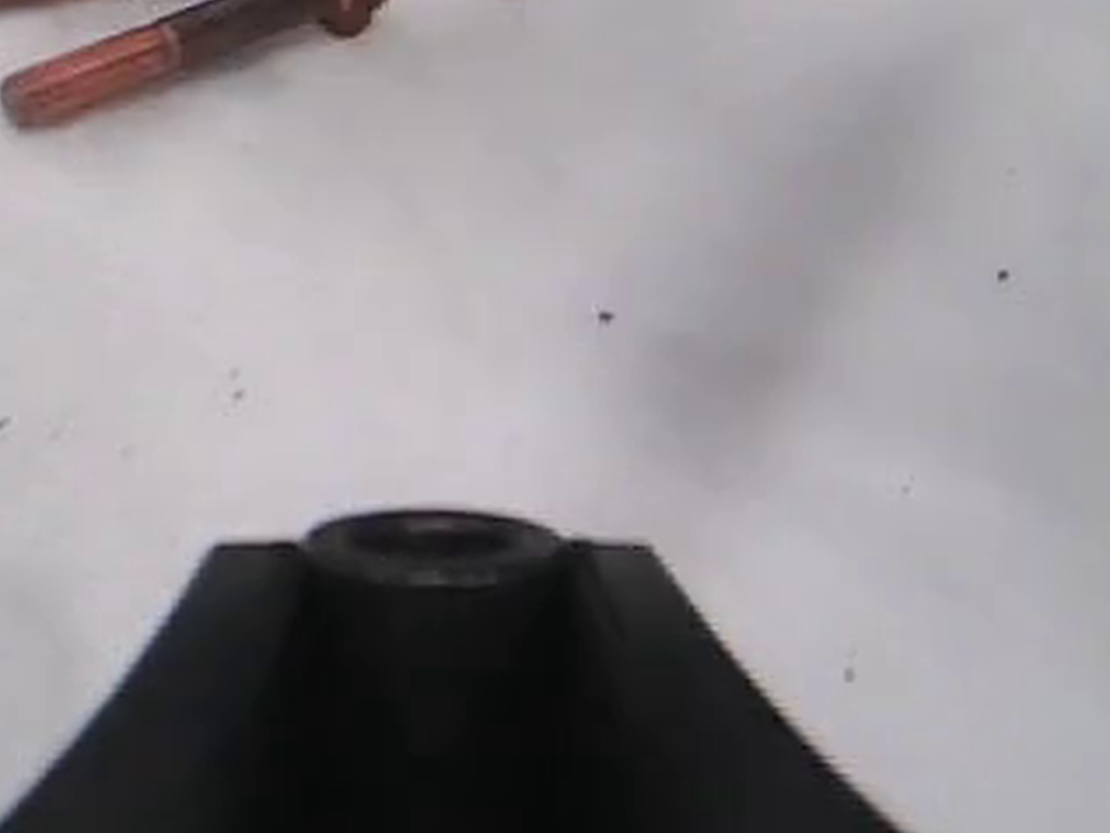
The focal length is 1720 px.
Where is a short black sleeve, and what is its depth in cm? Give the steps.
Position in the image: (428, 820)
Opposite edges: (314, 803), (555, 806)
Apparent size = sqrt((555 - 314)^2 + (806 - 803)^2) = 241 px
Physical size: about 1.5 cm
Distance = focal length * physical size / apparent size = 1720 * 1.5 / 241 = 10.7 cm
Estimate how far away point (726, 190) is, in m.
0.305
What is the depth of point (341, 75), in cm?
29.0
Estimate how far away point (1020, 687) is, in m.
0.266
